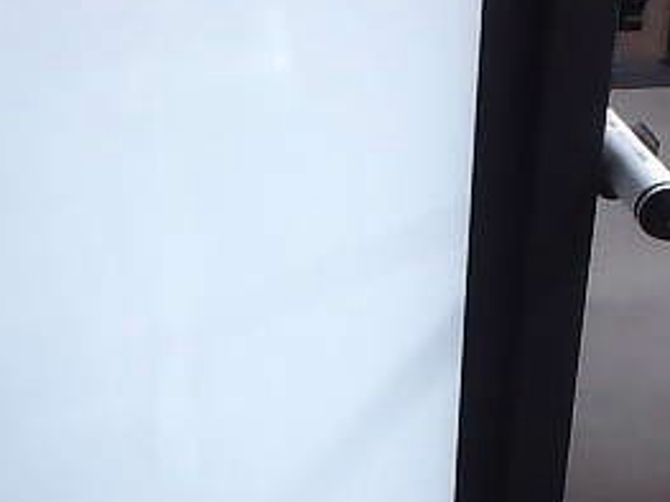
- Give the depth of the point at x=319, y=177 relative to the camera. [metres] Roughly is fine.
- 0.37 metres
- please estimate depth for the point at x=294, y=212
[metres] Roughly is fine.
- 0.38 metres
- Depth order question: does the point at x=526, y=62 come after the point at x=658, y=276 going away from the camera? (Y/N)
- N
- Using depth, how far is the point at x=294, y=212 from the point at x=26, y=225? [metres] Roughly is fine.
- 0.09 metres
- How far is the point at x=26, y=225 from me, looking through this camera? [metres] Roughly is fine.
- 0.37 metres
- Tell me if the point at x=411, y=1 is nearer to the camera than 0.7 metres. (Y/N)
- Y
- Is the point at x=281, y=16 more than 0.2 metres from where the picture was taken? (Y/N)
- Y
